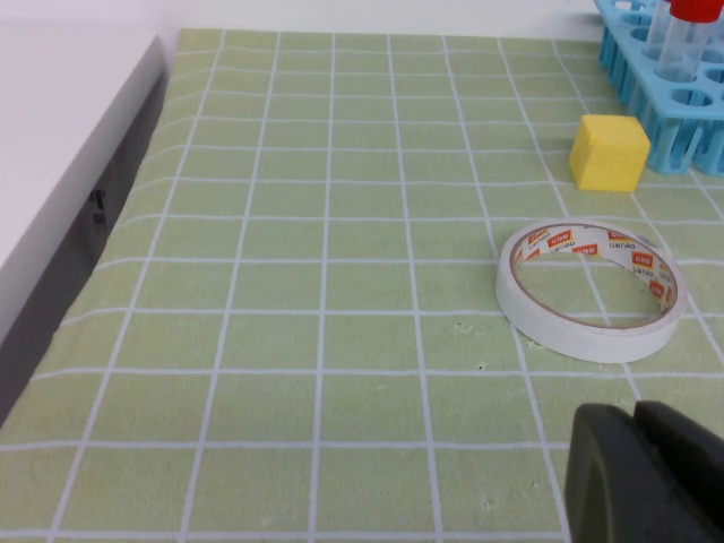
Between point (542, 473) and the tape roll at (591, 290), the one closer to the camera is point (542, 473).
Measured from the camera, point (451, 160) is forty-nine centimetres away.
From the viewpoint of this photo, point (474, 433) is thirty-one centimetres away.
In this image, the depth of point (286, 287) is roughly thirty-eight centimetres.
